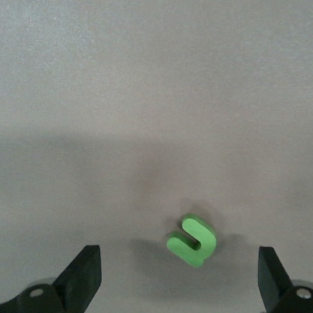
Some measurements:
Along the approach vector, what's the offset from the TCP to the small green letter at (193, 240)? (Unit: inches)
0.2 inches
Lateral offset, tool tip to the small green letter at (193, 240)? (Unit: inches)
right: 0.3 inches
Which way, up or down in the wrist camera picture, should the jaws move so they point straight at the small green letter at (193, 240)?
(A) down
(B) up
(B)
